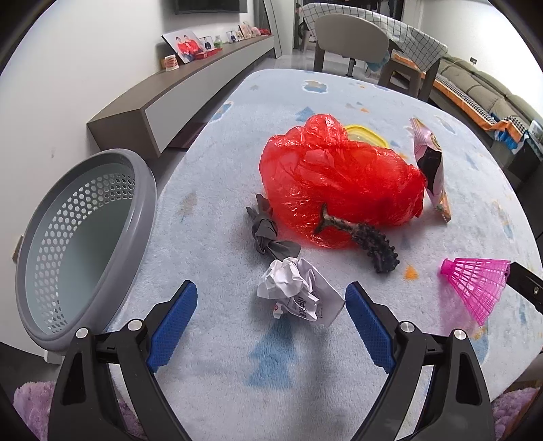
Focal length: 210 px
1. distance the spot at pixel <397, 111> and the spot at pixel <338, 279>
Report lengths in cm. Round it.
Close to 39 cm.
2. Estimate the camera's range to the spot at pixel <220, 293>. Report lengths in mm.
That's 137 mm.
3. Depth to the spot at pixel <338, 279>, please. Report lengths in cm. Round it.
Depth: 14 cm.
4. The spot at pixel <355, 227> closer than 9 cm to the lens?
No.
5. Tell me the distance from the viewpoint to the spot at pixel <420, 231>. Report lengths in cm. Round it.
Roughly 17 cm.
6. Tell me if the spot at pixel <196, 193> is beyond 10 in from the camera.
No.
